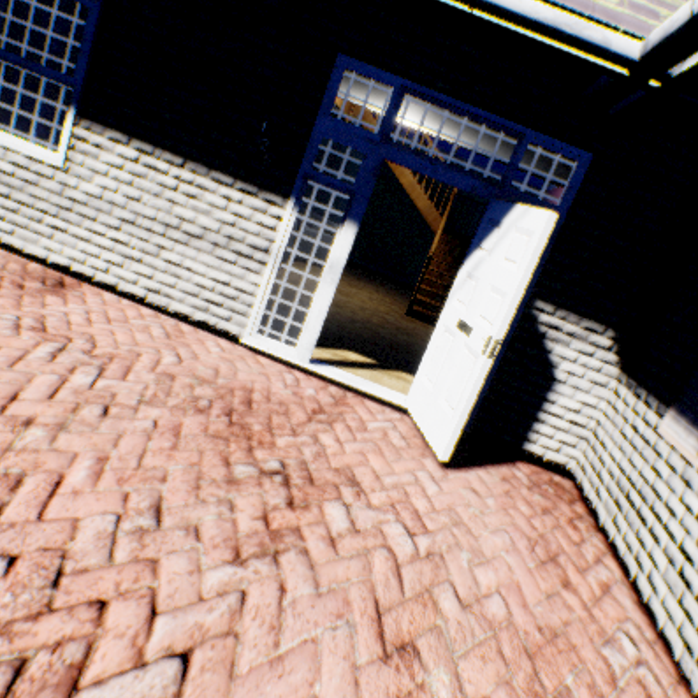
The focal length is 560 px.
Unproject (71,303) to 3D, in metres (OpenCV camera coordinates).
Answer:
(-2.54, -0.42, 5.37)

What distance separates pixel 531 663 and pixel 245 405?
109 inches

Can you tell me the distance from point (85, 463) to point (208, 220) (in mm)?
3194

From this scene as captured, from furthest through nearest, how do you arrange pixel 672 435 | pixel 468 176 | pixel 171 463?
pixel 468 176 > pixel 672 435 > pixel 171 463

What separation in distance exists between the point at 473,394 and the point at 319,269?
26.1ft

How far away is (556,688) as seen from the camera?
2755 mm

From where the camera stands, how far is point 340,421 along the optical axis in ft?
16.6

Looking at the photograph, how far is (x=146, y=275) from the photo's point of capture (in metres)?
5.93

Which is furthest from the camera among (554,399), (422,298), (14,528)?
(422,298)

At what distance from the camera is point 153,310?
6.15m

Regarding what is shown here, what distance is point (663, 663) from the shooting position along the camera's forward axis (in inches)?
129

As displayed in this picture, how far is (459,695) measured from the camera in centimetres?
249

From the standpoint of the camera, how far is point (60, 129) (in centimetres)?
607

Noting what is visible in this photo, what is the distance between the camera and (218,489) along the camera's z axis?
335 cm

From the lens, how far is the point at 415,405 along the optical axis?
5.51 m

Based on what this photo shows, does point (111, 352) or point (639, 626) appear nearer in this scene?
point (639, 626)

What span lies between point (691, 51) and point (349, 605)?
3579mm

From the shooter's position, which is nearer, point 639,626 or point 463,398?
point 639,626

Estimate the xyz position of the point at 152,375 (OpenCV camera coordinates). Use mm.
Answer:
(-1521, 208, 4509)

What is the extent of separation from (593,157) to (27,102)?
223 inches

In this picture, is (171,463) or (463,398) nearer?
(171,463)

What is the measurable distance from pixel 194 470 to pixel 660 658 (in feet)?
10.0

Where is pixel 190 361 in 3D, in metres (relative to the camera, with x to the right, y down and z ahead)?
(-1.38, 0.11, 5.09)
